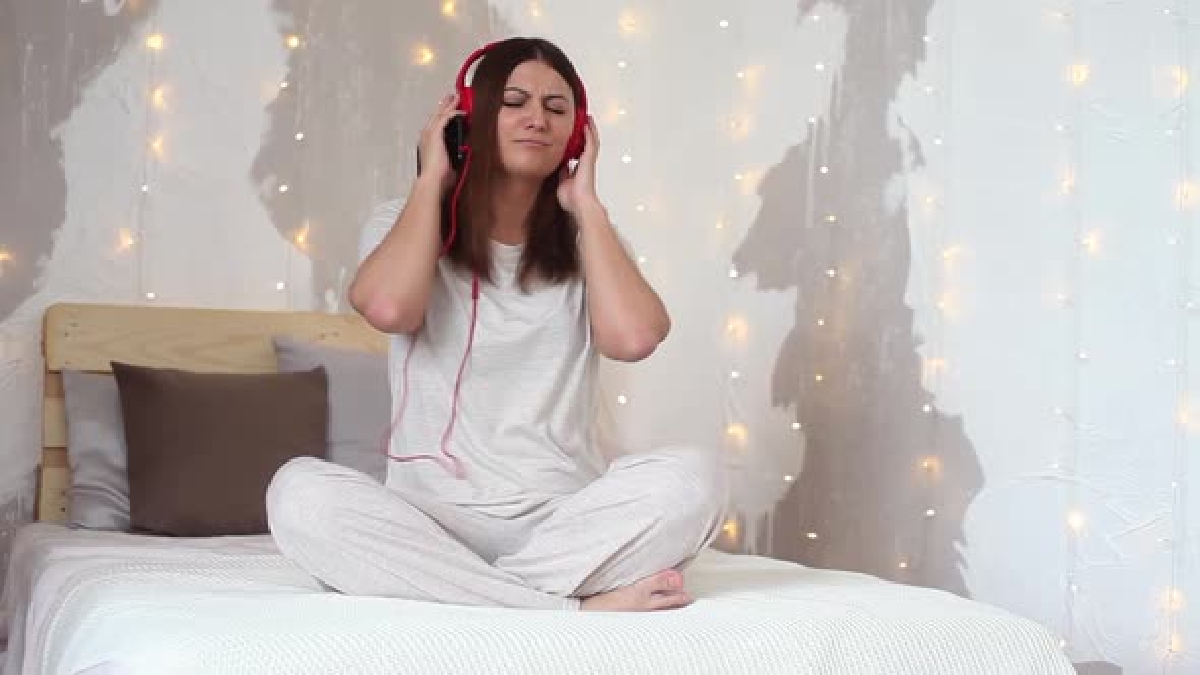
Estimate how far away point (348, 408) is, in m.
3.248
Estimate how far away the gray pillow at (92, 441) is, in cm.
307.8
